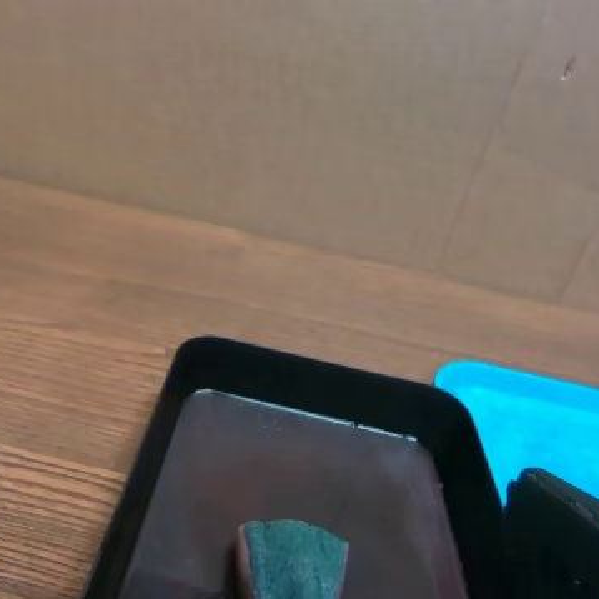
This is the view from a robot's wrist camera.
1. Which way to the black tray at pixel (390, 405) from the tool tip, left or right?
Right
2. Are the gripper fingertips closer than 80 millimetres to the green scouring sponge at pixel (290, 554)? Write 1 for yes and 0 for no.
0
3. Robot self-check: advance 300 millimetres in gripper direction; still short of the black tray at pixel (390, 405)? Write 1 for yes and 0 for no.
0
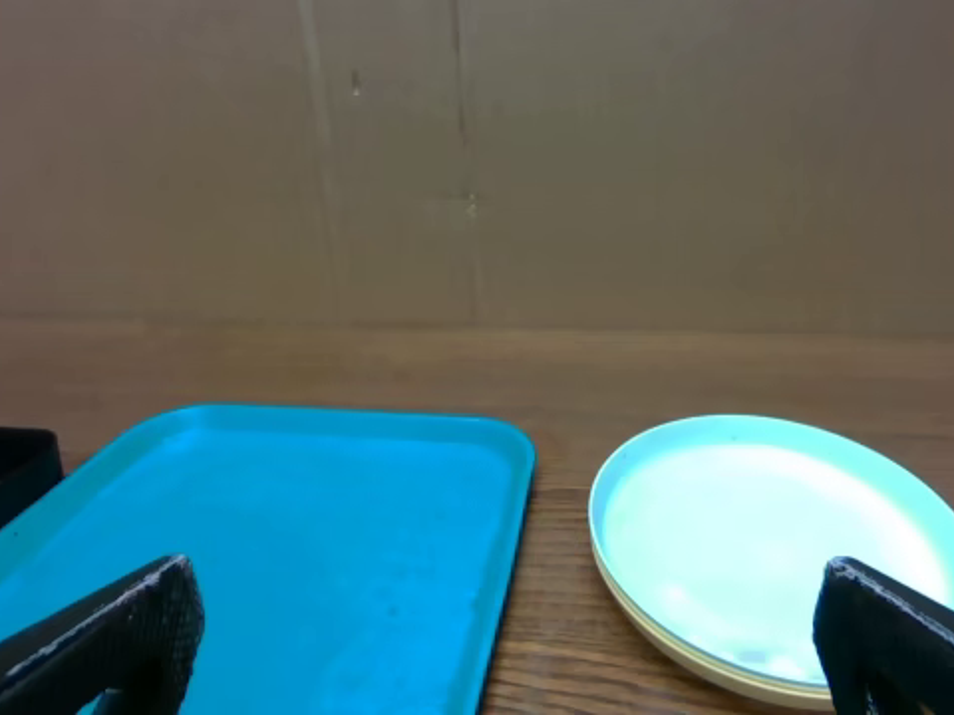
4. Which way to the plate at pixel (738, 497) from the tool tip, left or right?
Right
5. Robot self-check: advance 130 millimetres in gripper direction; still short of the plate at pixel (738, 497)? Write 1 for yes and 0 for no.
1
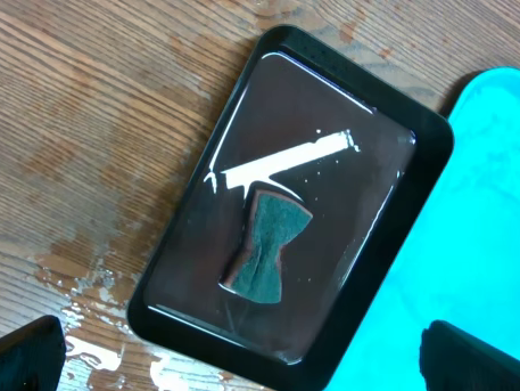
6. Which way to the green scouring sponge at pixel (281, 217) from the tool tip, left or right?
Right
7. Robot self-check: advance 400 millimetres in gripper direction; still short of the green scouring sponge at pixel (281, 217)? Write 1 for yes and 0 for no.
0
